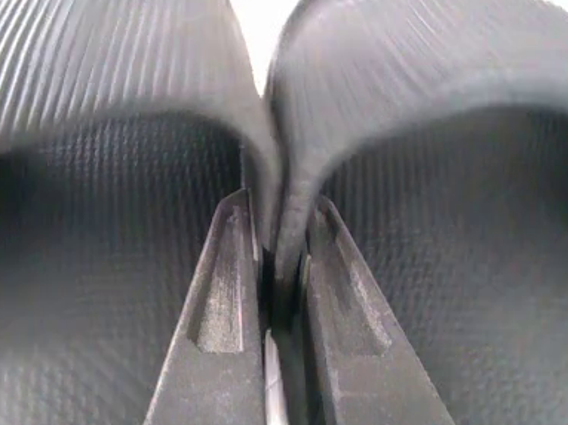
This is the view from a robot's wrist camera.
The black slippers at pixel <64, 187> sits 5.0 inches from the camera.
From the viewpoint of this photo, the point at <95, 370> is 4.1 inches away.
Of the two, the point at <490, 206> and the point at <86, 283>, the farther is the point at <490, 206>.
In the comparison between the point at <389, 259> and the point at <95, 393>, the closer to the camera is the point at <95, 393>.
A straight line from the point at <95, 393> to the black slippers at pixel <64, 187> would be 2.2 inches long.
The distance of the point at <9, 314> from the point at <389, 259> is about 3.7 inches.
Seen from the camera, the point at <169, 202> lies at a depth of 5.0 inches.
